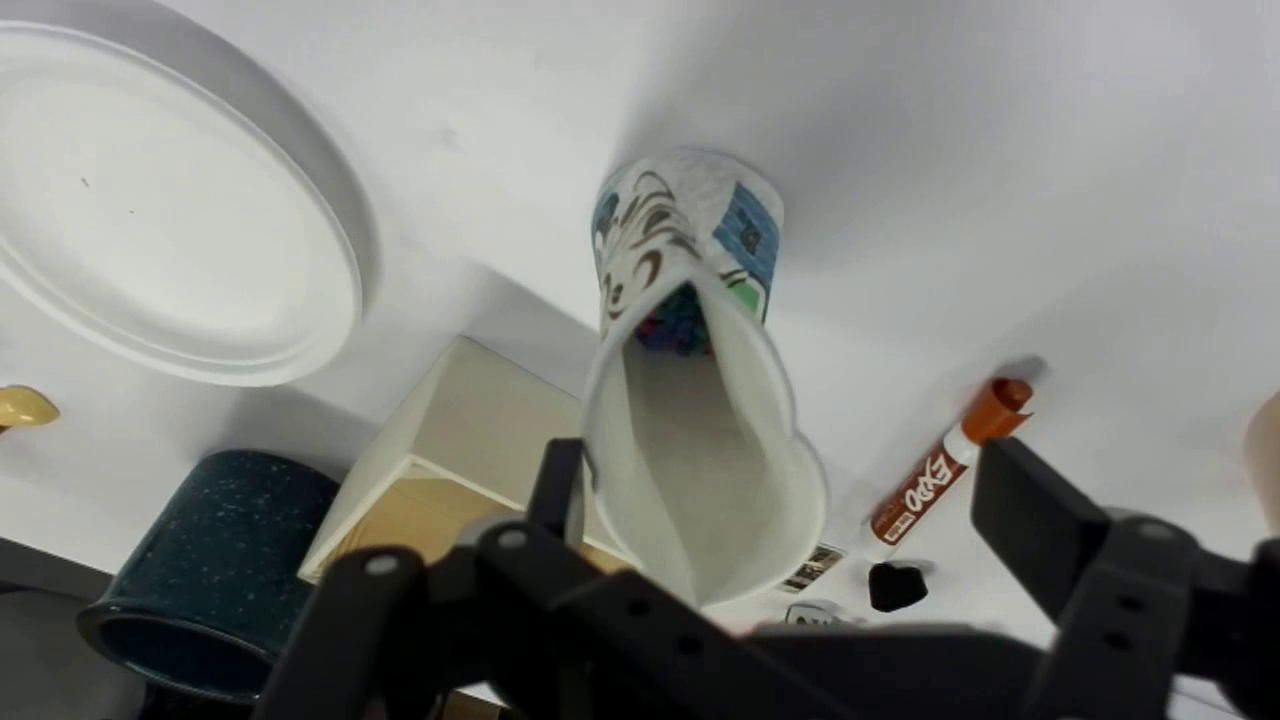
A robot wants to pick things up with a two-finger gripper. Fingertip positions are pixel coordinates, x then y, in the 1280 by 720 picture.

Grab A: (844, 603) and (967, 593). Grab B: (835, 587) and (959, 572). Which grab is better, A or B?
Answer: B

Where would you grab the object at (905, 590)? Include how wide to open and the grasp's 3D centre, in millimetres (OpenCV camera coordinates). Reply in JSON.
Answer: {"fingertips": [[846, 566], [941, 590]], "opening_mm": 54, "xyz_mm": [131, 112, 385]}

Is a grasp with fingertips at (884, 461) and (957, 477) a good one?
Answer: Yes

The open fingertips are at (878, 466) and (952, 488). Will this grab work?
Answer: Yes

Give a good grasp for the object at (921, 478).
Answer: [[871, 466], [960, 485]]

